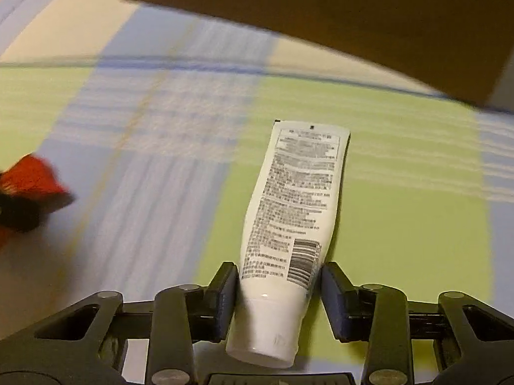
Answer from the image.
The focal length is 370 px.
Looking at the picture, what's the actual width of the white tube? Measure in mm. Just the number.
35
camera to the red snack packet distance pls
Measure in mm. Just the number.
182
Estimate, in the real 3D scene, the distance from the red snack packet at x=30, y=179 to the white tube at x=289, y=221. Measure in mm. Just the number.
153
